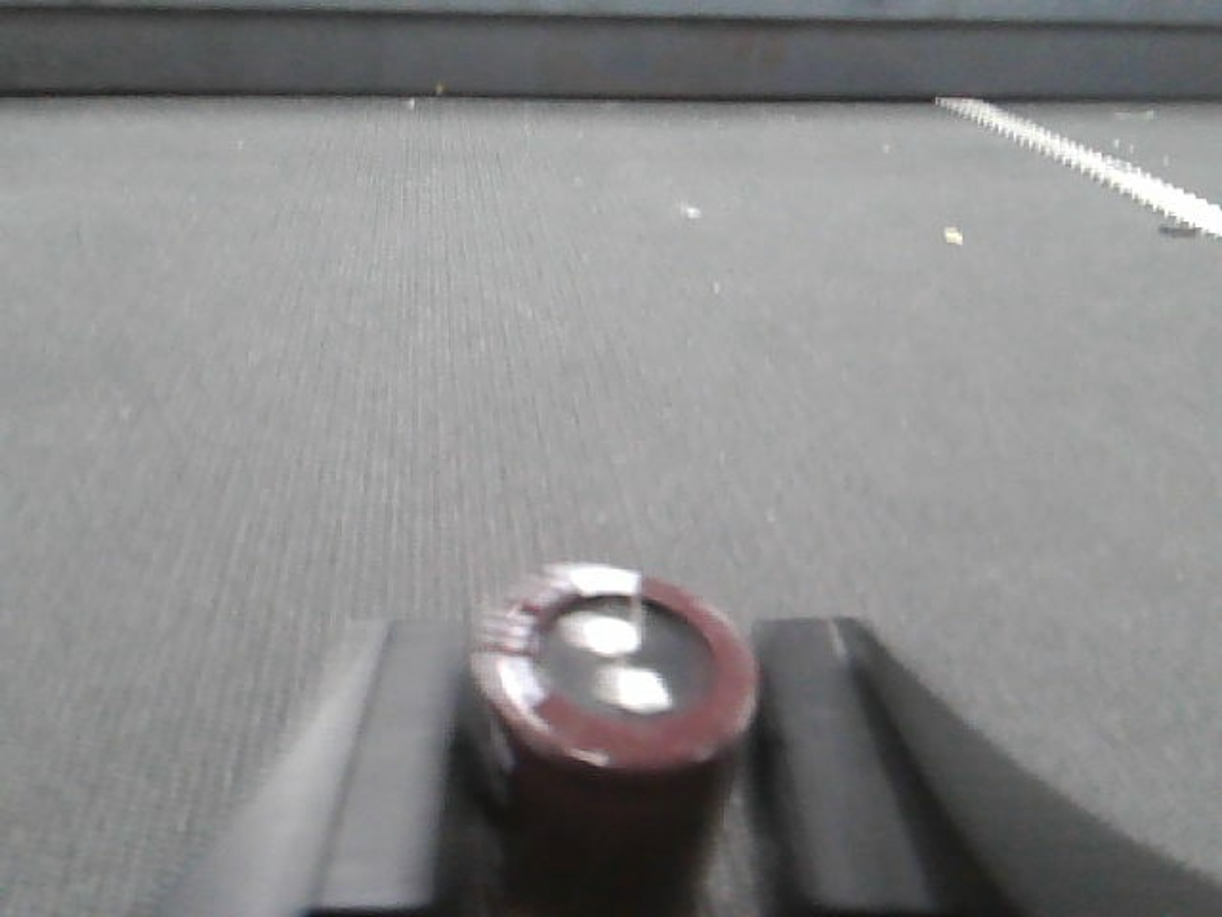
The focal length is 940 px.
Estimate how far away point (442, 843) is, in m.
0.076
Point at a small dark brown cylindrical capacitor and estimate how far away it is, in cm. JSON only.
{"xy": [617, 686], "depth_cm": 9.2}
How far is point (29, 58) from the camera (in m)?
0.462
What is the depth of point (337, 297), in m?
0.292
